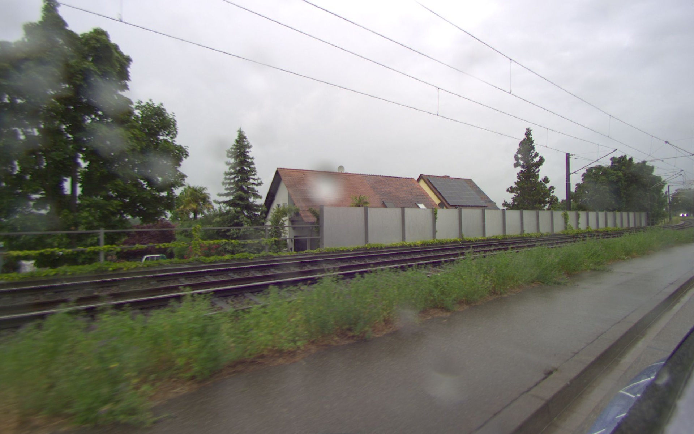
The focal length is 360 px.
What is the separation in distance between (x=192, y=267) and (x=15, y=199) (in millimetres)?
5142

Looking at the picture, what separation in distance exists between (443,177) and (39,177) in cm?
4405

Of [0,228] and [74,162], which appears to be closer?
[0,228]

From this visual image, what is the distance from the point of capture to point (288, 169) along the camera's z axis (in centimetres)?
3427

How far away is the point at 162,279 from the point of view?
901 cm

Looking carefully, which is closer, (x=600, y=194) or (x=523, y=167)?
(x=600, y=194)

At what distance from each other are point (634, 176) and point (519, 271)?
169 feet

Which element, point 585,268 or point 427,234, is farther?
point 427,234

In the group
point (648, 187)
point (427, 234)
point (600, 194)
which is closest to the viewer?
point (427, 234)

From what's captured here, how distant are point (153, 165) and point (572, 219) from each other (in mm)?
31406

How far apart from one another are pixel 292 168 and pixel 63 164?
22.8 m

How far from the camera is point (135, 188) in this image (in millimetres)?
12185

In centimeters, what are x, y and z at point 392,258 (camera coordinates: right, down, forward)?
(189, 165, 1352)

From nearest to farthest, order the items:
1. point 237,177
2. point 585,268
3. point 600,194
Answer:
1. point 585,268
2. point 237,177
3. point 600,194

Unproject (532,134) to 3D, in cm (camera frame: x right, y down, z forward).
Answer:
(2492, -986, 4711)

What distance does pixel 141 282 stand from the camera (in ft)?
28.3

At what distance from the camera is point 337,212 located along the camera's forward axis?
15.3m

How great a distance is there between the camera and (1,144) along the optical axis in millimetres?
9401

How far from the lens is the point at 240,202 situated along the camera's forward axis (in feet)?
77.7

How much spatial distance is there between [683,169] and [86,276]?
6636 cm

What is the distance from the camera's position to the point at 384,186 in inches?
1547

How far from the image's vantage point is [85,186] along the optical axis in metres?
11.5

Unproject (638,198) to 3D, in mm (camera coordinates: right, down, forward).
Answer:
(37435, -1774, 45288)
